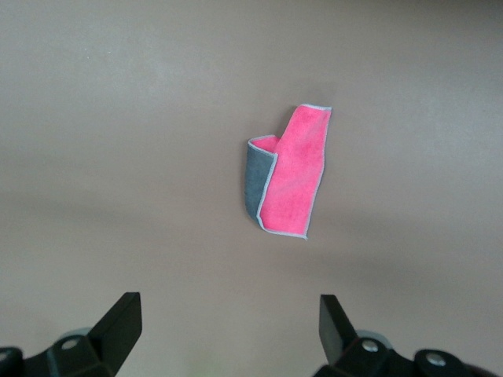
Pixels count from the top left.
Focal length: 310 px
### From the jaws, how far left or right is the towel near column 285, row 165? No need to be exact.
Right by 69 millimeters

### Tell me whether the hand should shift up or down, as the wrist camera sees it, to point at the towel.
Up

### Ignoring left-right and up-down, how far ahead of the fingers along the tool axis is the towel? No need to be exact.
362 millimeters

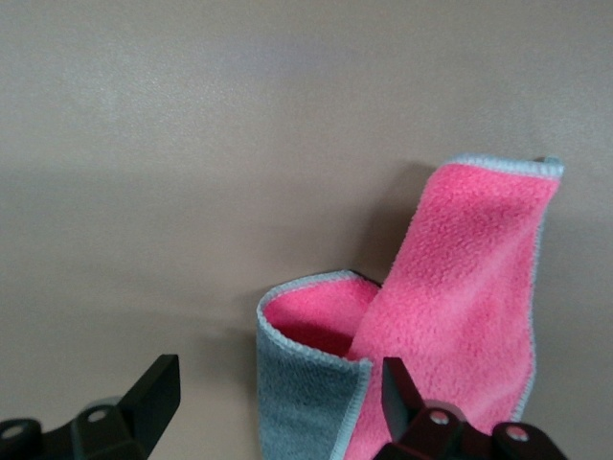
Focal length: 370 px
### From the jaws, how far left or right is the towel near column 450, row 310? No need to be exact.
Right by 71 millimeters

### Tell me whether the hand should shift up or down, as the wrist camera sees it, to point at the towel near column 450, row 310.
Up

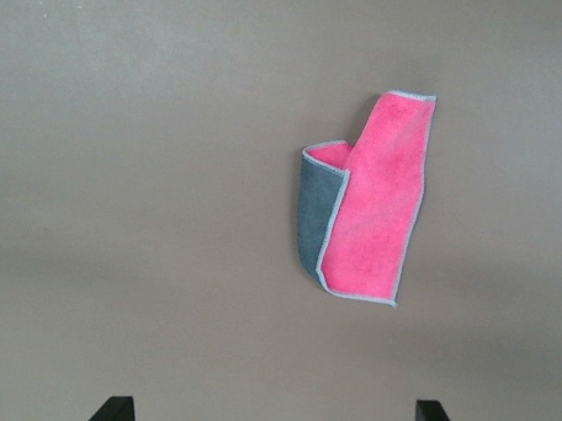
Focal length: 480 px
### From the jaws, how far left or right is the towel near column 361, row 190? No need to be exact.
Right by 68 millimeters

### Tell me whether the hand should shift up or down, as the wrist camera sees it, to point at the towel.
Up

